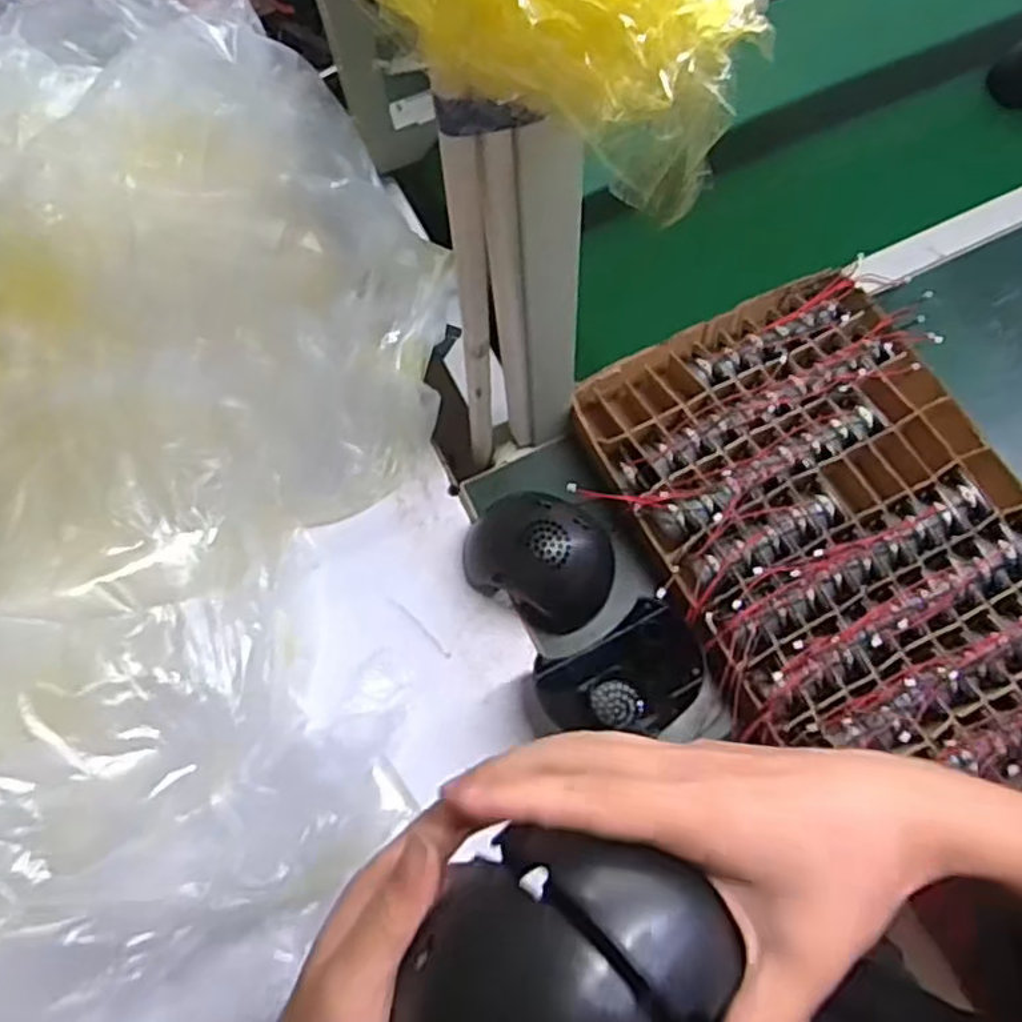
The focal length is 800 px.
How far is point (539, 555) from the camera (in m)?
0.650
